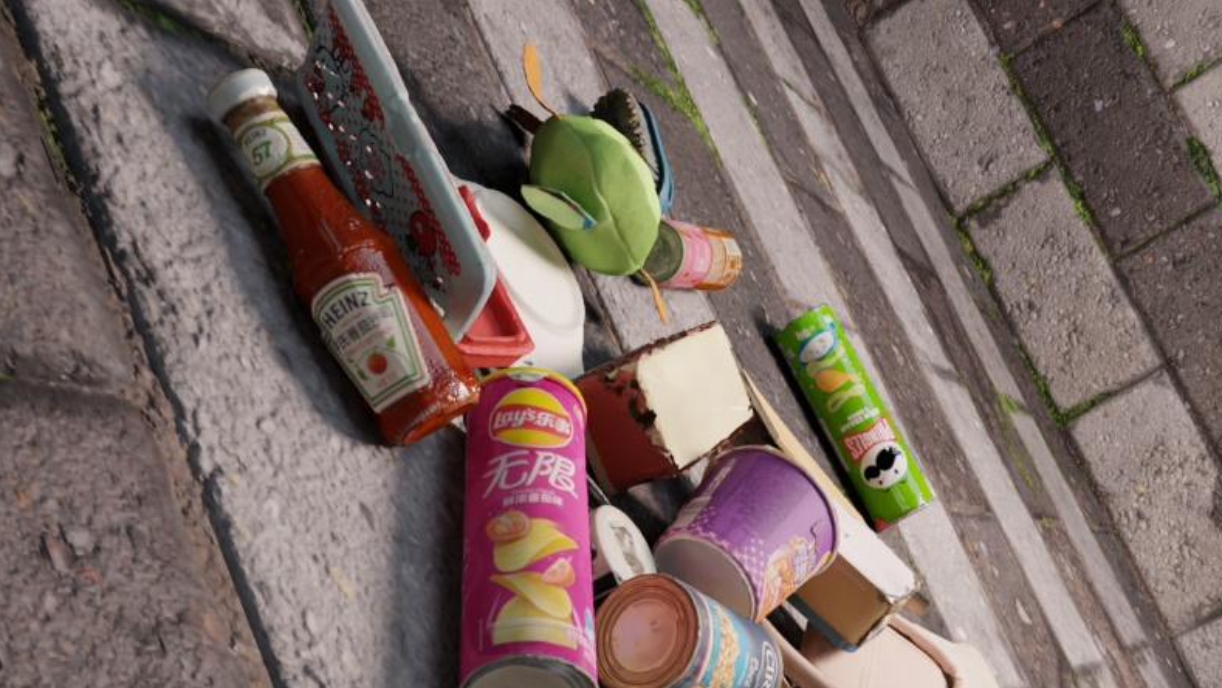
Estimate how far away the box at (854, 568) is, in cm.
106.2
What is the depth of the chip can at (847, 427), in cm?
146.0
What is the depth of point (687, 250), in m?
1.228
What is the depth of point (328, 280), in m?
0.720
